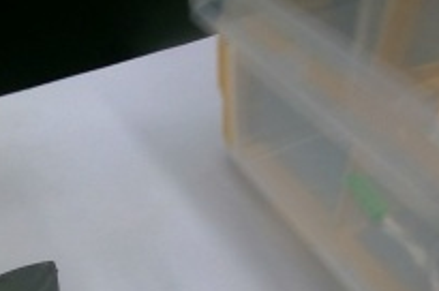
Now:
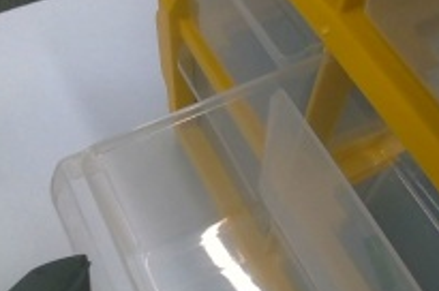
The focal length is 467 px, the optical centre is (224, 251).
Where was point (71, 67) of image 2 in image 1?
[125, 110]
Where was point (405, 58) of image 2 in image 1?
out of view
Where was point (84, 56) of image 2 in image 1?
[136, 103]
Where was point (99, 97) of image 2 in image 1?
[152, 129]
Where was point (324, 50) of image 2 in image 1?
out of view
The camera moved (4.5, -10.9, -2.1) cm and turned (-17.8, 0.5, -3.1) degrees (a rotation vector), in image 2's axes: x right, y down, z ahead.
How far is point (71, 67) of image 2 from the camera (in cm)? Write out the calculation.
Same point in image 1: (125, 110)
Lens distortion: small
Without the rotation = (125, 110) rotated by (17.8, -0.5, 3.1) degrees = (117, -78)
Shift in y = -78 - 67 = -145 px
Pixels from centre = -78 - 251 = -329 px
Depth = (focal length * move down - pixels from centre * move ahead) / shift = (467 * (-10.9) - (-329) * (-2.1)) / (-145) = (-5090.3 - 690.9) / (-145) = -5781.2 / (-145) = 39.9 cm
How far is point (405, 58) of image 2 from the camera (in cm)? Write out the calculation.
Same point in image 1: out of view, so can't triangulate
Estimated depth: about 12.8 cm
